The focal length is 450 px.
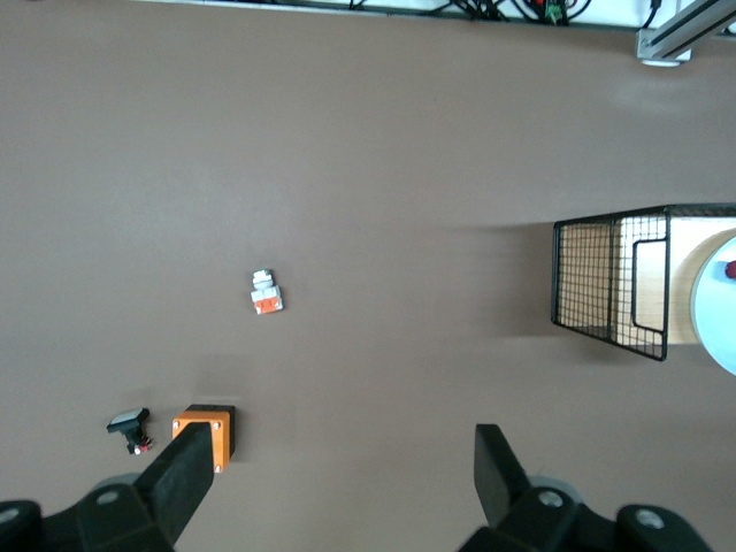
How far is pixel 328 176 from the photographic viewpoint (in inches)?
26.24

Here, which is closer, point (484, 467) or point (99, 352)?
point (484, 467)

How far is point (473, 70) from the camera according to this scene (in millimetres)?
660

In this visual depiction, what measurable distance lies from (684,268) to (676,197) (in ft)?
0.689

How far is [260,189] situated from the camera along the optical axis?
0.666 metres

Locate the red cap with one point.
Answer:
(729,271)

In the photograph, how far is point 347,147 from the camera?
664 millimetres

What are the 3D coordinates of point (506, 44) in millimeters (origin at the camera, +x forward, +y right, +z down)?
(659, 201, -352)

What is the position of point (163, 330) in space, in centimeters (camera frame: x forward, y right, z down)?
(67.7, -31.7, 7.6)

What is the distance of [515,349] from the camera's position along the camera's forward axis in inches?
27.21

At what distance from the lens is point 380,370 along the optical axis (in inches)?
27.11

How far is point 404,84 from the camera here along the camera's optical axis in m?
0.659

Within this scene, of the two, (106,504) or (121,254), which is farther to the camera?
(121,254)

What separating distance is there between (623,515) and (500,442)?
1.61 inches

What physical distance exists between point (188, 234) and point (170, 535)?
59.8cm

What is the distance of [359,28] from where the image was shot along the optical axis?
652 mm

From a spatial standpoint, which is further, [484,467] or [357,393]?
[357,393]

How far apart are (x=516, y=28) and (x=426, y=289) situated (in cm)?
41.1
